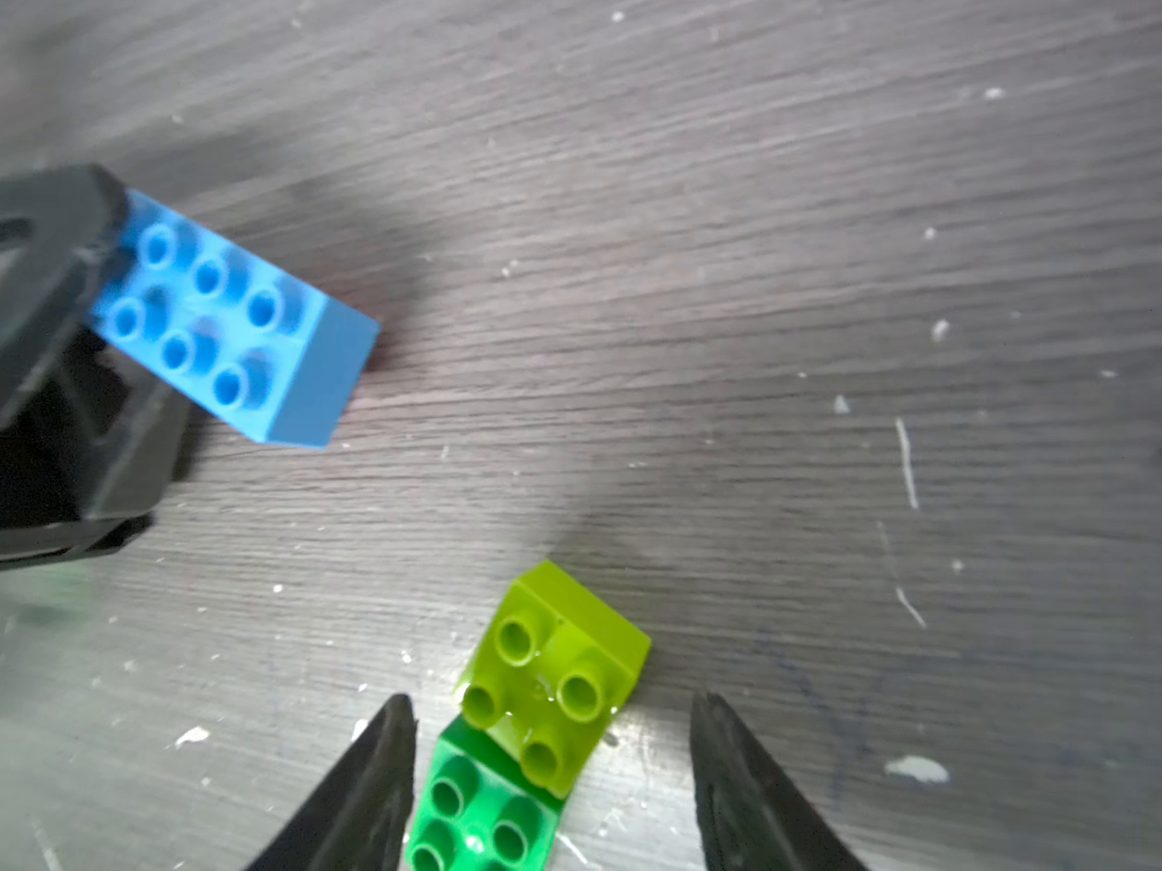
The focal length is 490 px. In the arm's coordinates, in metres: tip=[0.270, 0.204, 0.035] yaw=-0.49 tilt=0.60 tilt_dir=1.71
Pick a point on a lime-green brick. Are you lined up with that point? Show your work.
Lime-green brick: pixel (560, 672)
Spot straight below the gripper: (574, 717)
Offset right in the picture ~ -0.005 m
Offset up in the picture ~ 0.007 m
Picture right, in the arm's axes = (cos(yaw), sin(yaw)) = (cos(-0.49), sin(-0.49)) = (0.882, -0.471)
Picture up, in the arm's axes = (-sin(yaw), cos(yaw)) = (0.471, 0.882)
Move = offset right * picture right + offset up * picture up = -0.005 * (0.882, -0.471) + 0.007 * (0.471, 0.882) = (-0.001, 0.009) m
Target = tip + move = (0.270, 0.204) + (-0.001, 0.009) = (0.269, 0.213) m
Distance to move = sqrt((-0.001)**2 + 0.009**2) = 0.009 m
Lined up (within 0.02 m)? 0.009 < 0.02, so yes
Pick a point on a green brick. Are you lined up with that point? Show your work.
Green brick: pixel (477, 810)
Spot straight below the gripper: (574, 717)
Offset right in the picture ~ -0.023 m
Offset up in the picture ~ -0.023 m
Picture right, in the arm's axes = (cos(yaw), sin(yaw)) = (cos(-0.49), sin(-0.49)) = (0.882, -0.471)
Picture up, in the arm's axes = (-sin(yaw), cos(yaw)) = (0.471, 0.882)
Move = offset right * picture right + offset up * picture up = -0.023 * (0.882, -0.471) + (-0.023) * (0.471, 0.882) = (-0.031, -0.009) m
Target = tip + move = (0.270, 0.204) + (-0.031, -0.009) = (0.239, 0.195) m
Distance to move = sqrt((-0.031)**2 + (-0.009)**2) = 0.032 m
Lined up (within 0.02 m)? 0.032 >= 0.02, so no
